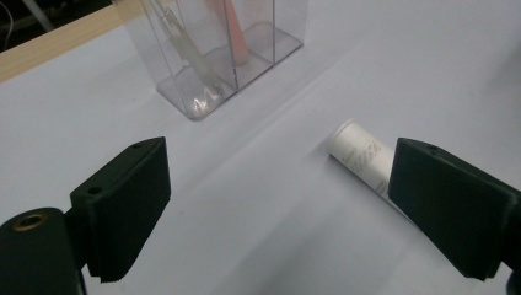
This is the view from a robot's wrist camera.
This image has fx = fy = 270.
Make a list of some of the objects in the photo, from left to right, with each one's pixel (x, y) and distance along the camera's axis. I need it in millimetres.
1. clear pen: [180, 39]; 152 mm
2. clear plastic organizer: [198, 54]; 167 mm
3. pink pen: [240, 47]; 187 mm
4. white cylindrical tube: [352, 145]; 154 mm

